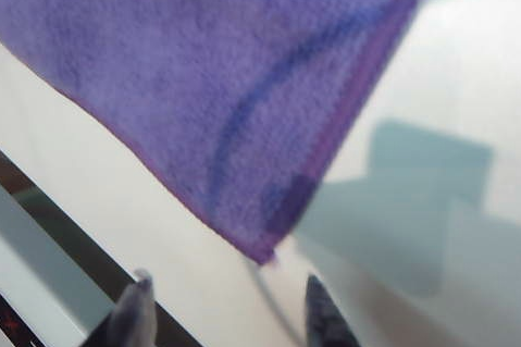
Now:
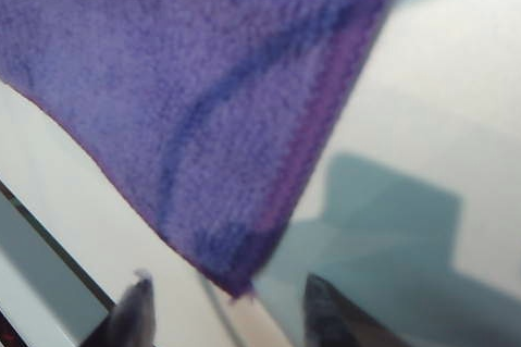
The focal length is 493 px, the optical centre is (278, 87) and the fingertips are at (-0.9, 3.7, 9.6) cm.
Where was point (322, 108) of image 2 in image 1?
[347, 107]
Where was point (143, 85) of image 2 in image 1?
[190, 88]
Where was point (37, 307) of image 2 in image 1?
[44, 295]
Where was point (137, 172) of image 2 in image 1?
[179, 161]
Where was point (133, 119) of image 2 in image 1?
[178, 116]
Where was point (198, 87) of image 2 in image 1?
[241, 90]
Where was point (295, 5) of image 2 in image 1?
[335, 29]
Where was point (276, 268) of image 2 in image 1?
[303, 233]
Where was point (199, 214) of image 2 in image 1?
[235, 194]
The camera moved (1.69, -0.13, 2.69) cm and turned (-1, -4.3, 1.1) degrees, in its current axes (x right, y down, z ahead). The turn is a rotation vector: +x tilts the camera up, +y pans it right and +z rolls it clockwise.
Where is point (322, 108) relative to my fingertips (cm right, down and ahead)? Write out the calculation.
In image 1: (347, 107)
Lens distortion: small
Without the rotation = (347, 107) rotated by (1, 4.3, -1.1) degrees = (385, 97)
Parallax in x = 385 - 322 = 63 px
Pixels from centre = 385 - 278 = 107 px
Depth = (focal length * move right - pixels from centre * move ahead) / parallax = (493 * 1.69 - 107 * 2.69) / 63 = (833.17 - 287.83) / 63 = 545.34 / 63 = 8.7 cm
Right of the camera = (x - centre x) * depth / focal length = (322 - 278) * 8.7 / 493 = 0.8 cm
Down from the camera = (y - centre y) * depth / focal length = (108 - 87) * 8.7 / 493 = 0.4 cm
From the fingertips = (right, down, depth) - fingertips = (0.8, 0.4, 8.7) - (-0.9, 3.7, 9.6) = (1.7, -3.3, -0.9) cm
Would closing now pinch that exact spot? no
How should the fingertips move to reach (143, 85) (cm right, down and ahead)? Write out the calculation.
In image 1: (190, 88)
Lens distortion: small
Without the rotation = (190, 88) rotated by (1, 4.3, -1.1) degrees = (228, 81)
Parallax in x = 228 - 143 = 85 px
Pixels from centre = 228 - 278 = -50 px
Depth = (focal length * move right - pixels from centre * move ahead) / parallax = (493 * 1.69 - (-50) * 2.69) / 85 = (833.17 - (-134.5)) / 85 = 967.67 / 85 = 11.4 cm
Right of the camera = (x - centre x) * depth / focal length = (143 - 278) * 11.4 / 493 = -3.1 cm
Down from the camera = (y - centre y) * depth / focal length = (85 - 87) * 11.4 / 493 = 0.0 cm
From the fingertips = (right, down, depth) - fingertips = (-3.1, 0.0, 11.4) - (-0.9, 3.7, 9.6) = (-2.2, -3.7, 1.8) cm
Would closing now pinch that exact spot? no
